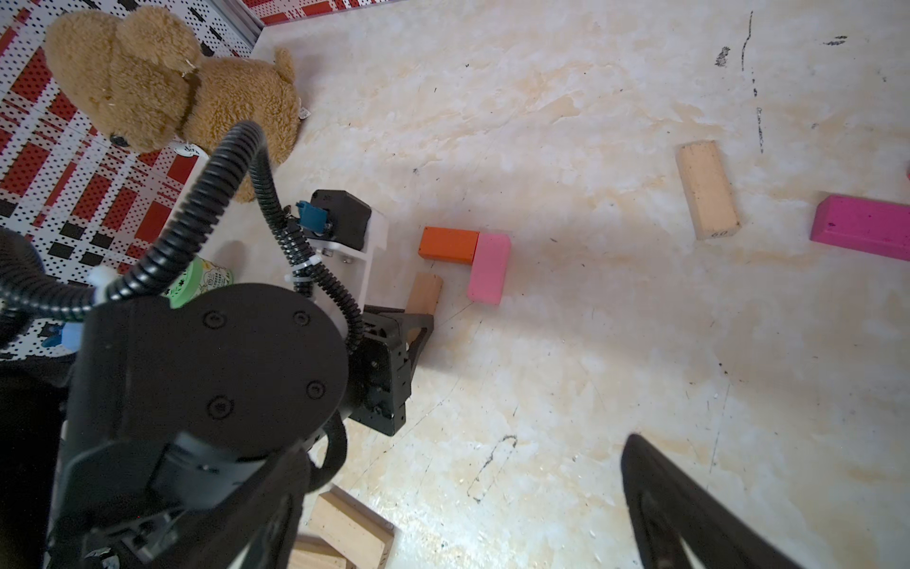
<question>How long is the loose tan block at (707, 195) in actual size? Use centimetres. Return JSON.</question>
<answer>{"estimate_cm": 7.9}</answer>
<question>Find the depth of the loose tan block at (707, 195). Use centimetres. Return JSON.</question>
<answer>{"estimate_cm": 24.9}</answer>
